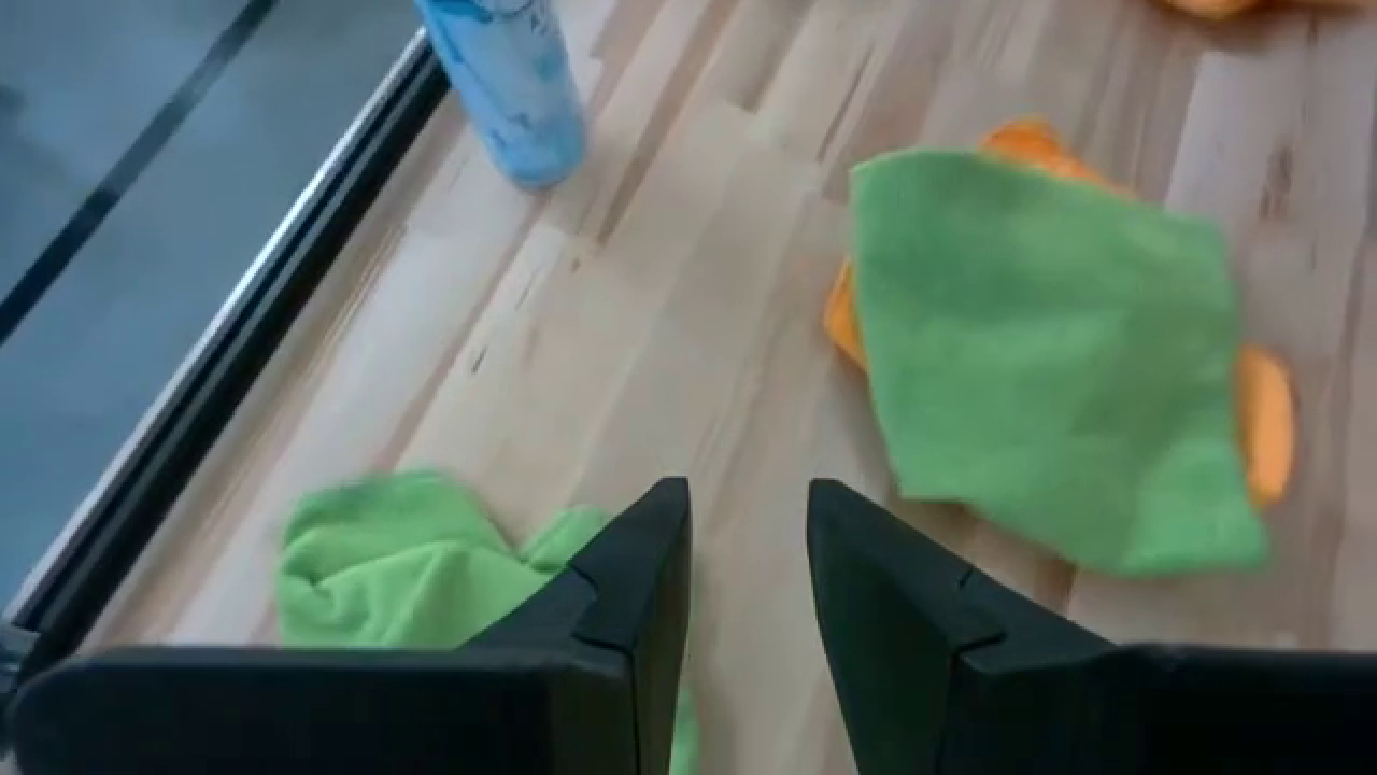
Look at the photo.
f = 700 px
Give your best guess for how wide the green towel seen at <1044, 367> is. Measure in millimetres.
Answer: roughly 161 mm
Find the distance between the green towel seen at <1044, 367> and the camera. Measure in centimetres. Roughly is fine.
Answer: roughly 28 cm
